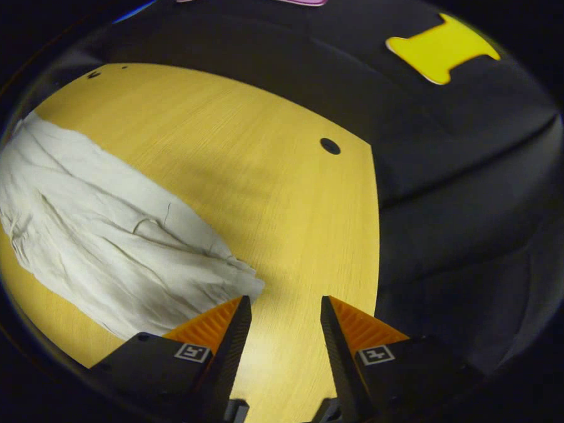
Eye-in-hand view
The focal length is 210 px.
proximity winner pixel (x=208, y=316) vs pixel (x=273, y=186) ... pixel (x=208, y=316)
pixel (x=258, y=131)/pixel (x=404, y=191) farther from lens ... pixel (x=404, y=191)
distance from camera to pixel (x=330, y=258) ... 0.296 meters
